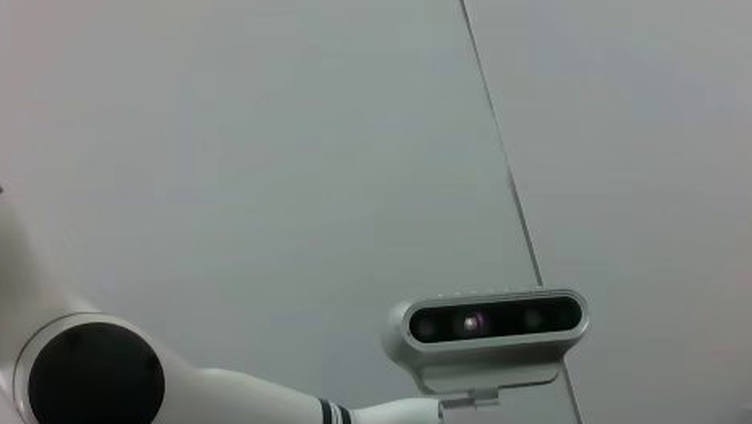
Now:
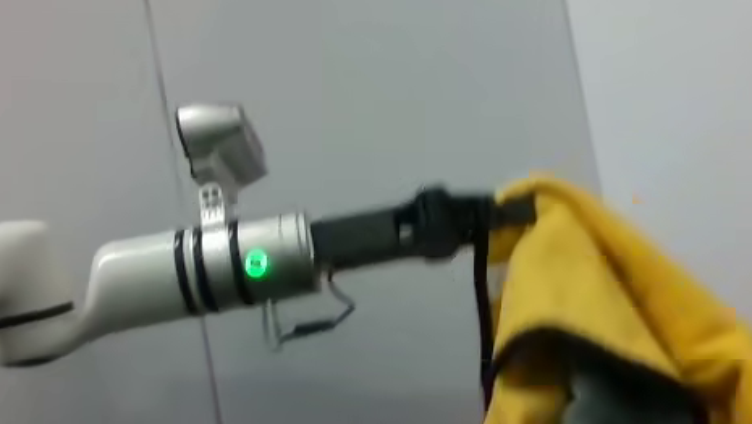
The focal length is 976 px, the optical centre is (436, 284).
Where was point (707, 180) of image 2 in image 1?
out of view
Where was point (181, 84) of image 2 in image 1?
out of view
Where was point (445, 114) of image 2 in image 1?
out of view
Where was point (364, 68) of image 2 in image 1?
out of view
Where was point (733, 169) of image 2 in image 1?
out of view
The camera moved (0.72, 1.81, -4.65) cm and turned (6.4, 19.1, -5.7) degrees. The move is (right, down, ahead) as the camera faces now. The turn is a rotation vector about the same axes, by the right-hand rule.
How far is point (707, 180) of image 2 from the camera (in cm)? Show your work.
In image 1: out of view, so can't triangulate
Depth by eye ≈ 80.0 cm
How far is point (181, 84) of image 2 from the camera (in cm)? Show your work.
In image 1: out of view, so can't triangulate
Depth by eye ≈ 79.3 cm
